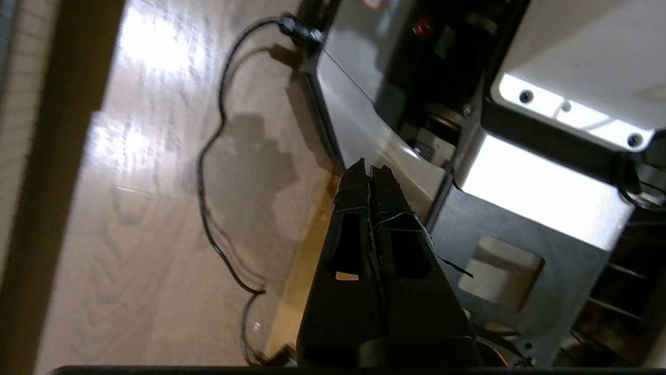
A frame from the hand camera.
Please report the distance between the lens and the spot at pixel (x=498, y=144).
Around 28.4 cm.
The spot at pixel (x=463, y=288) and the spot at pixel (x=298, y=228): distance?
Around 46.6 cm.
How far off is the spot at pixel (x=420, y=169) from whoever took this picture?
Around 52.6 cm.
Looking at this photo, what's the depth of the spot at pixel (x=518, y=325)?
Around 30.1 cm.
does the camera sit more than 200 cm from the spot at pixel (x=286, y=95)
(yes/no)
No.
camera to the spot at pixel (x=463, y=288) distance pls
Around 30.4 cm.
